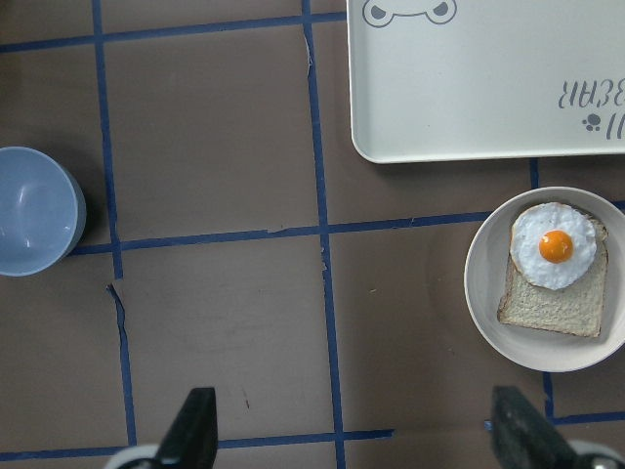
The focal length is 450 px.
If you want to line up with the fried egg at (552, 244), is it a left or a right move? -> right
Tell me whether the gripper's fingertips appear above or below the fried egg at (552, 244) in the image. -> Below.
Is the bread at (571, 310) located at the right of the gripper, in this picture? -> Yes.
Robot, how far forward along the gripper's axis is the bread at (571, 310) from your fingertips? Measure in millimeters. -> 328
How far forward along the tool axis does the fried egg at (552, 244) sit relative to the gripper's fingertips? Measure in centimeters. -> 31.9
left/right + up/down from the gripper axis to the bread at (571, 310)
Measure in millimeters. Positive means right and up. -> 263, -60
